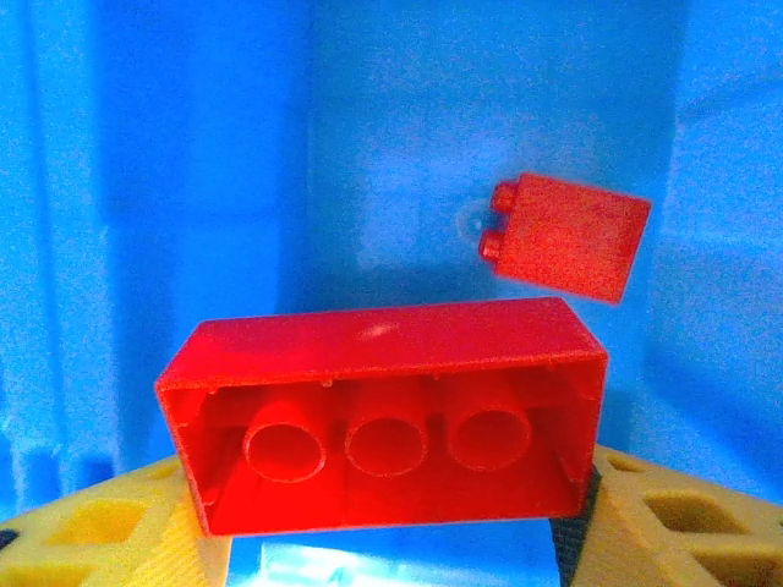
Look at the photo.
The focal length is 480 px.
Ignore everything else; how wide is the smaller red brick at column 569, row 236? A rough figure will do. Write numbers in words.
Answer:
thirty-two millimetres
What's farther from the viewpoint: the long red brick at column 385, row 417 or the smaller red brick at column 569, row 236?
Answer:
the smaller red brick
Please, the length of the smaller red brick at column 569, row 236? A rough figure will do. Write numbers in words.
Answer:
forty-nine millimetres
